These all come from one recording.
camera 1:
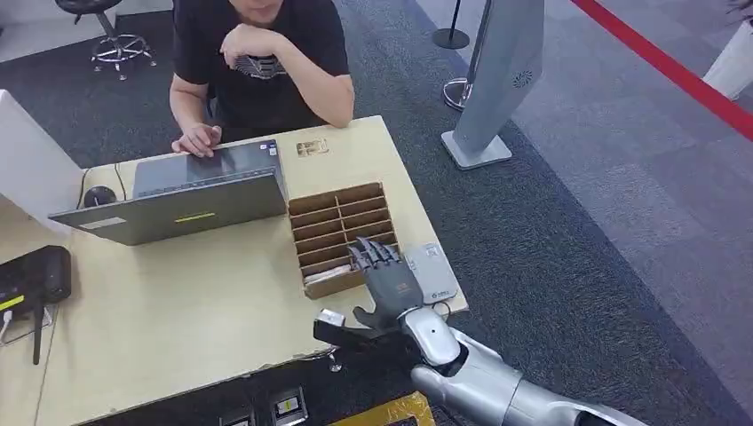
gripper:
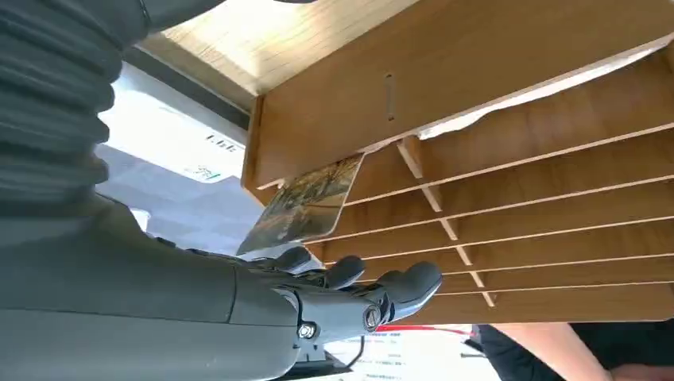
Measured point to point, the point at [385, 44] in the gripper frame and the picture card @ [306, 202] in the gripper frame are 0.09 m apart.
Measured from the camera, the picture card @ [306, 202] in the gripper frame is 0.16 m away.
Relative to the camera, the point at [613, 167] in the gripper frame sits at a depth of 0.14 m.
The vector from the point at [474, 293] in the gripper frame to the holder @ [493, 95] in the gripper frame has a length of 0.17 m.
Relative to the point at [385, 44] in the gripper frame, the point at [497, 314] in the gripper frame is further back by 0.06 m.
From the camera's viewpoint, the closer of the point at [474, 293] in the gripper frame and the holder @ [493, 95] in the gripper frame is the holder @ [493, 95] in the gripper frame.
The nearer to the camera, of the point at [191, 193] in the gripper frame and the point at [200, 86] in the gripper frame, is the point at [200, 86] in the gripper frame.
